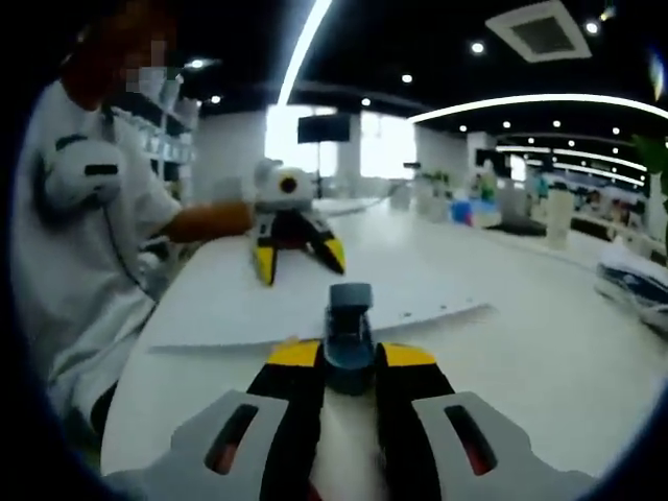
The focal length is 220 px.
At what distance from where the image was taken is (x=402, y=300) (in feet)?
0.648

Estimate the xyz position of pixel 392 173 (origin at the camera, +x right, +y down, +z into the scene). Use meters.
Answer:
(1.098, -1.631, 5.012)

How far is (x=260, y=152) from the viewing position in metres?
3.986

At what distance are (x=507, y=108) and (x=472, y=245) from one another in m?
5.086

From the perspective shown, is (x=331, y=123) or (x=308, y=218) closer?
(x=308, y=218)

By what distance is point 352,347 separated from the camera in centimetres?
10.5

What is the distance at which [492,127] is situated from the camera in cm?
435.3

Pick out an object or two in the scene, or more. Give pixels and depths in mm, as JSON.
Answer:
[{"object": "punch", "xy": [349, 325], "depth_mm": 118}]

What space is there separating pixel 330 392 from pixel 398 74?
436.2cm

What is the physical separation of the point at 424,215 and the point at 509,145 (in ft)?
19.108

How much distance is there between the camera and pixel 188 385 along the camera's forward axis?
0.086 metres

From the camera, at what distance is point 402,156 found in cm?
503.1

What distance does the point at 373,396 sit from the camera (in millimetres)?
97

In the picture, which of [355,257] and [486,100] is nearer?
[355,257]

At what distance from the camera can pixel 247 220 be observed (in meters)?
0.423

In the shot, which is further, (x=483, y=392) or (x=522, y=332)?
(x=522, y=332)

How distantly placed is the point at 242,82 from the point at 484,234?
4.402 metres

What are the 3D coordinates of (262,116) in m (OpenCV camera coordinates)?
(-1.736, -2.612, 3.823)
